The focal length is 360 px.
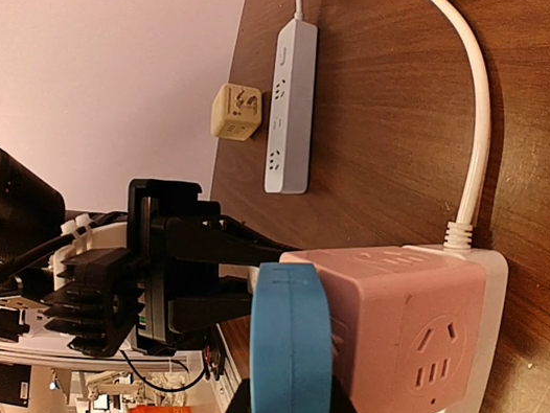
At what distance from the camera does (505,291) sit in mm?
134

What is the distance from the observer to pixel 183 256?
0.174 m

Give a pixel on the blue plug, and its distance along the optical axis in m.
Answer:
(293, 359), 0.071 m

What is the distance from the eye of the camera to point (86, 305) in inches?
3.95

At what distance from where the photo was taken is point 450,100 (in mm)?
174

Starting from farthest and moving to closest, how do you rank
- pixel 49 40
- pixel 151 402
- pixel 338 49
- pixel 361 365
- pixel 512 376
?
pixel 151 402, pixel 49 40, pixel 338 49, pixel 512 376, pixel 361 365

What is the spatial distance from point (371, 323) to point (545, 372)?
0.306 feet

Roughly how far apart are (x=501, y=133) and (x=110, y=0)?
2.381ft

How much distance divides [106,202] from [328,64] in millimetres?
549

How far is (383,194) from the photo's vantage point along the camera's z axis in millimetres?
225

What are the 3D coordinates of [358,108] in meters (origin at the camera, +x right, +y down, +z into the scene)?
(0.063, -0.074, 0.256)

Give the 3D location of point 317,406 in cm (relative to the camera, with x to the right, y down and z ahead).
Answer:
(0.9, 4.4, 7.0)

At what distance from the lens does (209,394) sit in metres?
0.628

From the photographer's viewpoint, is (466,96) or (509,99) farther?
(466,96)

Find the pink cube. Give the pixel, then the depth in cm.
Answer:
[407,331], 10.3 cm

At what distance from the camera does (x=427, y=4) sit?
0.187m

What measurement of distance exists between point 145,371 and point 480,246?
0.891 meters

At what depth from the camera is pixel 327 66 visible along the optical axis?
304 mm
